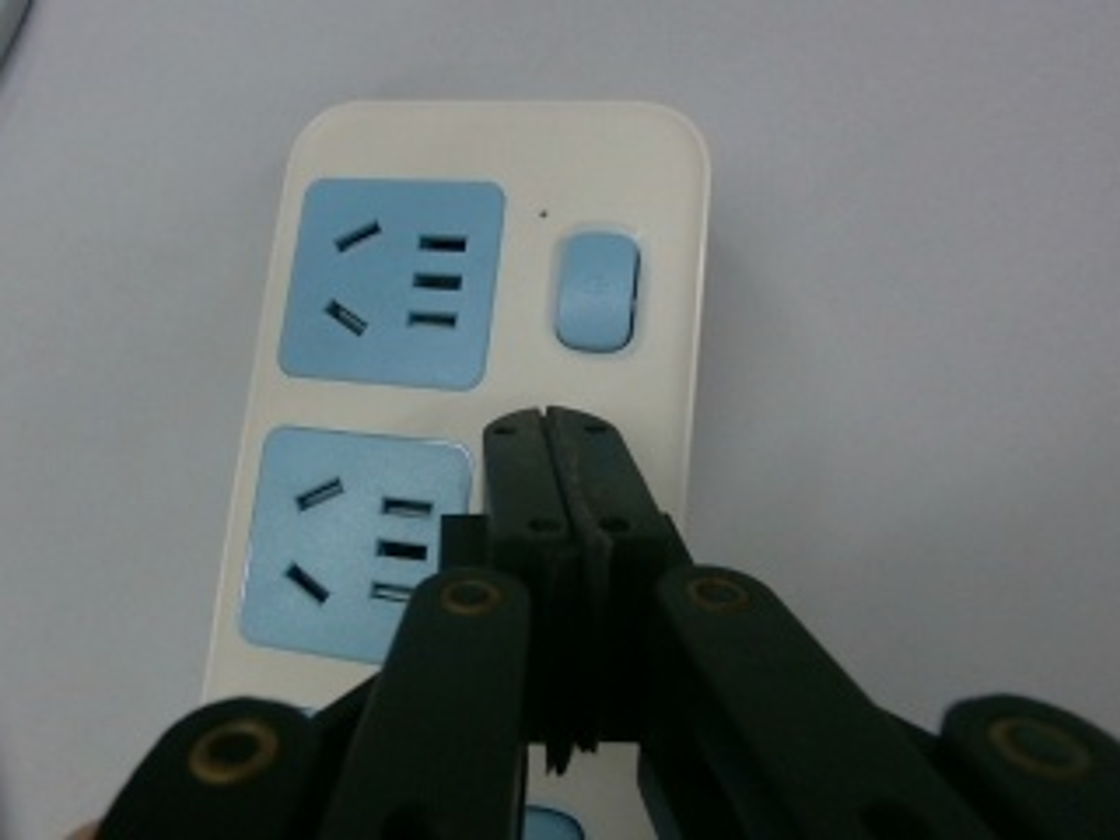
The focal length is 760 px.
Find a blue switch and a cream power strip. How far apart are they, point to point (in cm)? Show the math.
Blue switch: at (596, 292), depth ≈ 11.3 cm
Cream power strip: at (495, 148), depth ≈ 12.1 cm
Offset in the image plane ≈ 2.8 cm
Depth offset = 12.1 − 11.3 = 0.8 cm
Total distance = √(offset in the image plane² + depth offset²) = √(2.8² + 0.8²) = 2.9 cm
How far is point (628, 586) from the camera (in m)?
0.075
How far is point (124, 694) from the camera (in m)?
0.149
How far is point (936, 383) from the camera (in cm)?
13.1
